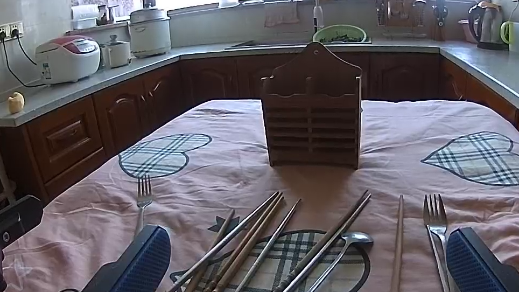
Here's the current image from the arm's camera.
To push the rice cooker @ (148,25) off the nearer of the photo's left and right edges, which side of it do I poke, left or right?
right
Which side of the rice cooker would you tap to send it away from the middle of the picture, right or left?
right
